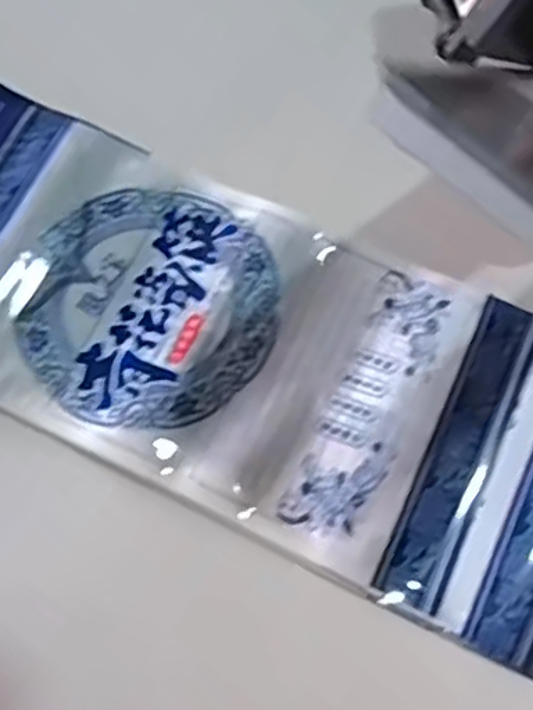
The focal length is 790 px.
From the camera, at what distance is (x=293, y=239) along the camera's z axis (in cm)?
39.1

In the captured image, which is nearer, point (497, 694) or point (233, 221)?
point (497, 694)

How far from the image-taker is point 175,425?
0.355 metres

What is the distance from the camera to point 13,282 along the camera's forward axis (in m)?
0.375

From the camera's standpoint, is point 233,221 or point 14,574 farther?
point 233,221

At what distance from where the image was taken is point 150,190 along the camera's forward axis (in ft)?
1.318

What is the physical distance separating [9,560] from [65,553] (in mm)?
28

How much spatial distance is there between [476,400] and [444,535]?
64mm

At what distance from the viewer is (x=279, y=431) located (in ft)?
1.189

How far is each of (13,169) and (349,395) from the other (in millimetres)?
205

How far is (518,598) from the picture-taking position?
335 mm

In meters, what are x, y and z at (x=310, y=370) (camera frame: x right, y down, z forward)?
(0.020, 0.008, 0.374)

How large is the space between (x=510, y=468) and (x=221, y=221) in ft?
0.590

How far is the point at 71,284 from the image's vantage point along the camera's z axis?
0.381 meters

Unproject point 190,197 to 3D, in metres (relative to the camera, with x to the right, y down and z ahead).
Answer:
(-0.039, -0.081, 0.404)

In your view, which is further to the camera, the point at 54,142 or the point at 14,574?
the point at 54,142

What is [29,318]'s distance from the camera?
1.226ft

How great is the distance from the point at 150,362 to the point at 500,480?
16.5cm

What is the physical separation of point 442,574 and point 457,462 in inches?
1.96

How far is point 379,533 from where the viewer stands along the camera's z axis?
0.343m

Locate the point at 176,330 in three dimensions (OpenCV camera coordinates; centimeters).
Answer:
(-4.3, -1.1, 37.2)
